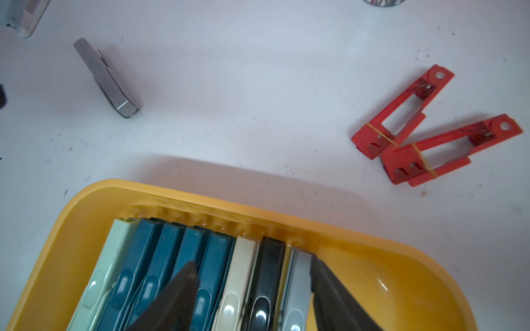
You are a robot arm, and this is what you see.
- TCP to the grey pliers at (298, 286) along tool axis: 54 mm
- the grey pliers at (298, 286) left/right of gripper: right
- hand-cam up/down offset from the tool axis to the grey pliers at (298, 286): down 96 mm
